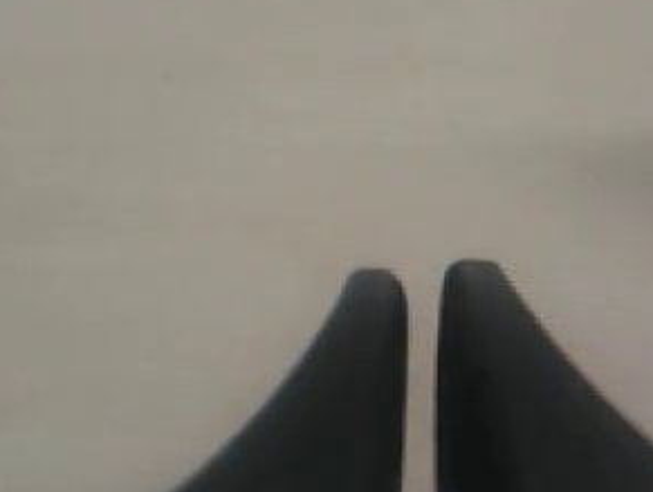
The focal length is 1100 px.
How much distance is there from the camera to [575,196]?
430 millimetres

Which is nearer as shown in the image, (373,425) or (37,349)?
(373,425)

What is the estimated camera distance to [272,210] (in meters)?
0.430

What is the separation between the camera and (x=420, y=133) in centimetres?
46.8

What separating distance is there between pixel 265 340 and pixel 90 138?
0.145 metres

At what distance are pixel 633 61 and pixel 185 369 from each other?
268 millimetres

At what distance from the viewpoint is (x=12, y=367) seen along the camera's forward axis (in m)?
0.372

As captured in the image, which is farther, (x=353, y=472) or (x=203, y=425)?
(x=203, y=425)

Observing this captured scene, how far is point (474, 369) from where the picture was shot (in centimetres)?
9.4

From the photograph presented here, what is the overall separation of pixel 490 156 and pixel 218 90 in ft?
0.422

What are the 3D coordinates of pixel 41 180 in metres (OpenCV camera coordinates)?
(-0.112, -0.026, 0.449)

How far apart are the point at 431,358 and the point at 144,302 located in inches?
3.99

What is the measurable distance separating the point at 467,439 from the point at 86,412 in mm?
277

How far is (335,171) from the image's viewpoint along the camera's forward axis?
44.8cm

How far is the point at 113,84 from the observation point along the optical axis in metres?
0.505

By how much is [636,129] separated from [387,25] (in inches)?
5.61

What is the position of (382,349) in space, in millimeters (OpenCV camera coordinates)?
(5, 9, 98)

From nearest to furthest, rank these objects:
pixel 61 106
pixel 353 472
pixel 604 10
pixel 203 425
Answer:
pixel 353 472
pixel 203 425
pixel 61 106
pixel 604 10

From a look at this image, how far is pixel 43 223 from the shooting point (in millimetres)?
429

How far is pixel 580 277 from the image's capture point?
39.3 centimetres

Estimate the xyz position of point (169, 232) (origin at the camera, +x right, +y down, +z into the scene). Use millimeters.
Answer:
(-58, -6, 422)

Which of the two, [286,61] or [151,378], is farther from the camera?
[286,61]

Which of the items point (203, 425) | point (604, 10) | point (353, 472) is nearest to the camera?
point (353, 472)
